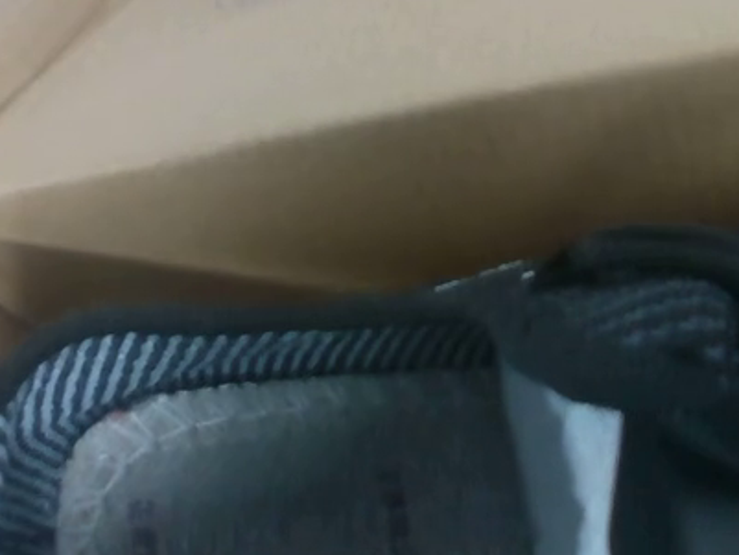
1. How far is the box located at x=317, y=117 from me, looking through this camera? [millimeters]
About 208 mm.
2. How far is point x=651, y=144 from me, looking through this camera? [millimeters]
About 211 mm.
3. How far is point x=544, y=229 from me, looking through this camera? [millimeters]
About 241 mm.
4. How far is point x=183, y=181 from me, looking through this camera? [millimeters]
About 221 mm.
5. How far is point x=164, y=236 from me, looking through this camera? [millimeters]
About 241 mm.
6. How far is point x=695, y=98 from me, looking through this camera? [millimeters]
About 198 mm.
